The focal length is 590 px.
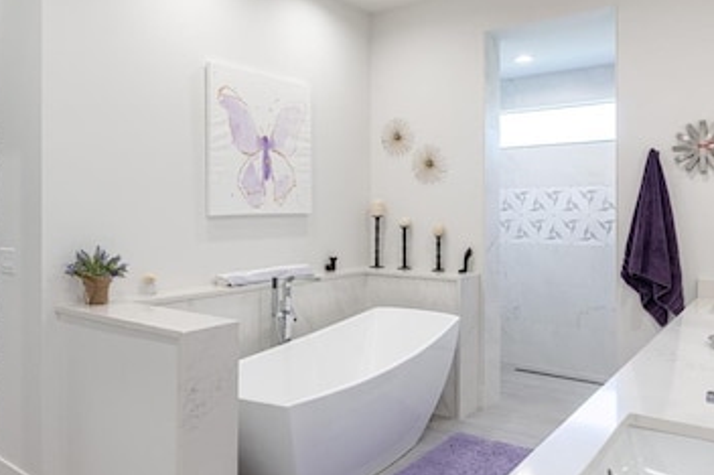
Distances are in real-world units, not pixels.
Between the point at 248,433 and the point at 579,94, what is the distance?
13.4 ft

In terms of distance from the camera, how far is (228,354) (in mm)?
2214

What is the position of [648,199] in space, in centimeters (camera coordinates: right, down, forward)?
(161, -21, 329)

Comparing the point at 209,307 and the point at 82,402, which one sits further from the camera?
the point at 209,307

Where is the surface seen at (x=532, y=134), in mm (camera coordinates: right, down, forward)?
(1587, -937, 5334)

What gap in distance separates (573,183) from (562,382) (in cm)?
164

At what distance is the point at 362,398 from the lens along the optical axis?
2.65 metres

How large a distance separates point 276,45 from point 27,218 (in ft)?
5.95

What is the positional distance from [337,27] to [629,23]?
1.88 m

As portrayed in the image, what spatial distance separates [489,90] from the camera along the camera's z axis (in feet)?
13.1

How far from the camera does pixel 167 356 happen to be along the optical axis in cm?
208

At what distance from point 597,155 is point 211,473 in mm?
4017

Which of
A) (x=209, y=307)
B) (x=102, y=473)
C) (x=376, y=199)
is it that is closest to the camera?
(x=102, y=473)

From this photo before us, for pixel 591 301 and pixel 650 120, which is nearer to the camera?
pixel 650 120

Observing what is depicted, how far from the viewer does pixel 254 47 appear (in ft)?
11.4

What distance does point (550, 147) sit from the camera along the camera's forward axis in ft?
16.9

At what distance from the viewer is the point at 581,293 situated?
494 centimetres

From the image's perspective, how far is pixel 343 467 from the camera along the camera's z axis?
2.72 metres

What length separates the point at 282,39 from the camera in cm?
366

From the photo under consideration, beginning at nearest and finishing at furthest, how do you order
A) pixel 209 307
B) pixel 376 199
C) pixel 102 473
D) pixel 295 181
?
pixel 102 473 < pixel 209 307 < pixel 295 181 < pixel 376 199

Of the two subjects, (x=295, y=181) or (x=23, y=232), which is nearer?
(x=23, y=232)

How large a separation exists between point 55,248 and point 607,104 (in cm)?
434

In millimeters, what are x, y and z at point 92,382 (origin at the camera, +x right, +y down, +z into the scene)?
(-1090, 592, 2423)
